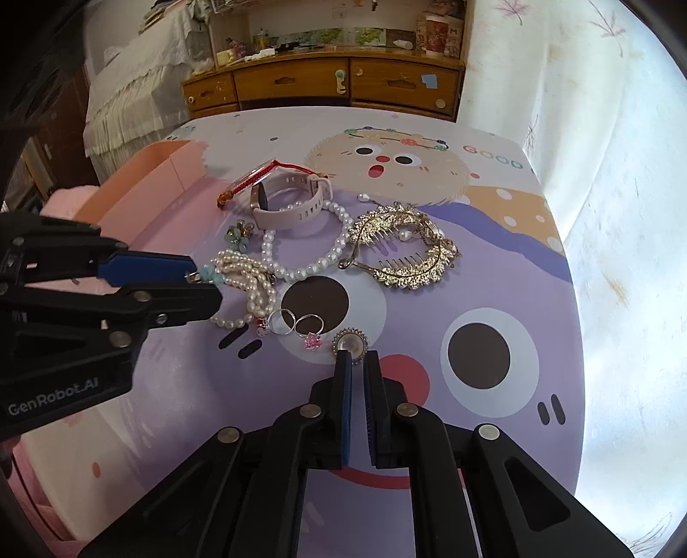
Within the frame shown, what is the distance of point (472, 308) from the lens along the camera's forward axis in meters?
0.153

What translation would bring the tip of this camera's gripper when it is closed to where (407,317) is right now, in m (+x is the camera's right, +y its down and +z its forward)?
(0.029, -0.023, 0.022)

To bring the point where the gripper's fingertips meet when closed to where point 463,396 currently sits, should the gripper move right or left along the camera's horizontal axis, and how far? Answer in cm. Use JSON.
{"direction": "right", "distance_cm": 5.6}

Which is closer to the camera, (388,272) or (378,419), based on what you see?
(378,419)

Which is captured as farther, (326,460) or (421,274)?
(421,274)

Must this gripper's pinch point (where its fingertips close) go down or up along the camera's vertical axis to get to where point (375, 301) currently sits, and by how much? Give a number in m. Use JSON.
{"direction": "up", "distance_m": 0.032}

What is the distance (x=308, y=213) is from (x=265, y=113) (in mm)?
344

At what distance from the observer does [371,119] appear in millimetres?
318

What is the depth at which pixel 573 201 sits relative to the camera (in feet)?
0.556

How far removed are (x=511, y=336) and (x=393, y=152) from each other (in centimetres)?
22.5

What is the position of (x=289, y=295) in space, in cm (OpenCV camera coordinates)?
(-4.1, 0.0, 16.0)

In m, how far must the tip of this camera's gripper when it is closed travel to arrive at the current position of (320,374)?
0.021

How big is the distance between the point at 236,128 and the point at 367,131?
0.718 feet

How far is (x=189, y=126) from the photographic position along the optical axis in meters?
0.391

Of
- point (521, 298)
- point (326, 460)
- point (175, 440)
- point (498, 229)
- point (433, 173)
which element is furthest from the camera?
point (433, 173)

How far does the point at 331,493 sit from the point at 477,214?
22.6cm

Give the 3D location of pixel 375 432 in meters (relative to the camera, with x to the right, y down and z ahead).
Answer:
(0.006, 0.041, 0.072)

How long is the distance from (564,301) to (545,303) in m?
0.023

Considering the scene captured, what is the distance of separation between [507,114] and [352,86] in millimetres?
567

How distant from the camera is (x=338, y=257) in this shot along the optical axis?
0.176 m

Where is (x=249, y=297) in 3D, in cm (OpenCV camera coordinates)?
(-6.6, 0.2, 15.5)

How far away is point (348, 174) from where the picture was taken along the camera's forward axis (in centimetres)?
23.3

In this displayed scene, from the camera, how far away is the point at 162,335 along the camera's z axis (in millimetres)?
144

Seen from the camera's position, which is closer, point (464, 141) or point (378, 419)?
point (378, 419)

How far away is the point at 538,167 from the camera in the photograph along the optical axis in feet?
0.810

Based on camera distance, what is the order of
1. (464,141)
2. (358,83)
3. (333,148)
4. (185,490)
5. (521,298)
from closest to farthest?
(185,490)
(521,298)
(333,148)
(464,141)
(358,83)

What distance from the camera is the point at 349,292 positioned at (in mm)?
161
